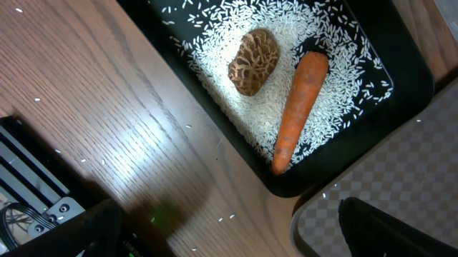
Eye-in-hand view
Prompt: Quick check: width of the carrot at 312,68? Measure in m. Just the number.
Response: 0.024

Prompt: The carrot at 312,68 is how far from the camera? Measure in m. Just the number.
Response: 0.221

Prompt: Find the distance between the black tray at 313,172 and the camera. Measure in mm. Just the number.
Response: 262

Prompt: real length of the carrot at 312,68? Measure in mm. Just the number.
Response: 136

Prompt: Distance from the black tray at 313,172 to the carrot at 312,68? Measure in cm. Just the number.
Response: 11.6

